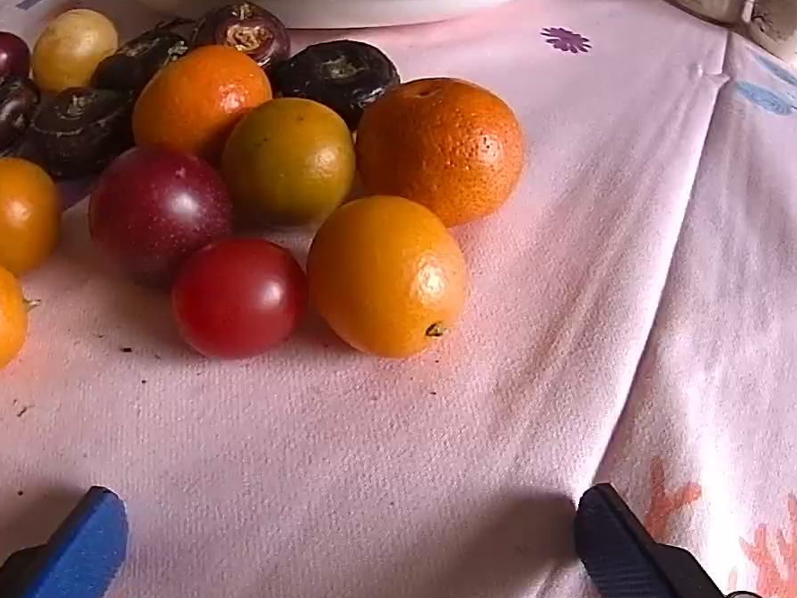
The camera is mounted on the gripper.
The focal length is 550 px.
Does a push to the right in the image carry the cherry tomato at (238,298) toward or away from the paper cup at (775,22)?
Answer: Toward.
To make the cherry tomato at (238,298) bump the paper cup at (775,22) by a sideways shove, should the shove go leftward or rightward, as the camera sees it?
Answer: Rightward.
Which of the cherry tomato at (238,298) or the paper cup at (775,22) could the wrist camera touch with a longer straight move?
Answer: The paper cup.
